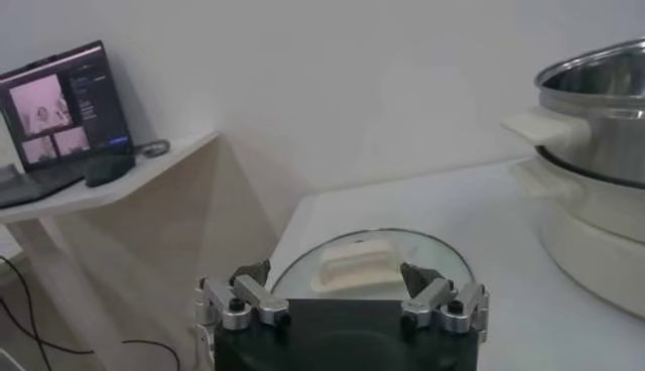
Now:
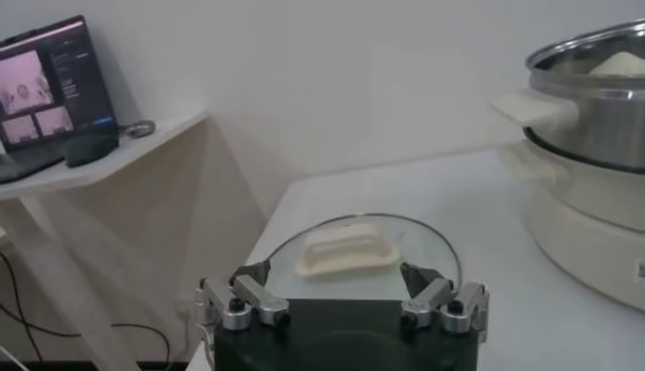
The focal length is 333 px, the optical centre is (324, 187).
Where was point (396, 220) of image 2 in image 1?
[409, 235]
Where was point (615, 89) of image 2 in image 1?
[625, 108]
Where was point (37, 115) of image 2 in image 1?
[56, 136]
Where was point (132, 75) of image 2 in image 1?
[147, 95]
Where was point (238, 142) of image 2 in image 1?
[249, 159]
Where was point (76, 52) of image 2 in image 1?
[94, 76]
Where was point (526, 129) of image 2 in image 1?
[539, 147]
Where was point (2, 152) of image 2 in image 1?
[21, 172]
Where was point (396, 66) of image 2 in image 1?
[404, 83]
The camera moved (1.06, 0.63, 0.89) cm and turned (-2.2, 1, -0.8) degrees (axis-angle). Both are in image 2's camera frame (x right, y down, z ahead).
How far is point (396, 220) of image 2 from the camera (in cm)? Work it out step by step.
Same point in image 1: (409, 235)
Lens distortion: small
Corrected for the turn = (409, 235) rotated by (2.2, -1, 0.8) degrees = (402, 223)
Parallax in x = 402 - 396 = 6 px, too small to triangulate
Depth ≈ 53.0 cm
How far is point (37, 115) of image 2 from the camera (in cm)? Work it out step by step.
Same point in image 1: (56, 136)
Lens distortion: small
Corrected for the turn = (56, 136) rotated by (2.2, -1, 0.8) degrees = (45, 118)
Parallax in x = 45 - 37 = 8 px, too small to triangulate
Depth ≈ 79.1 cm
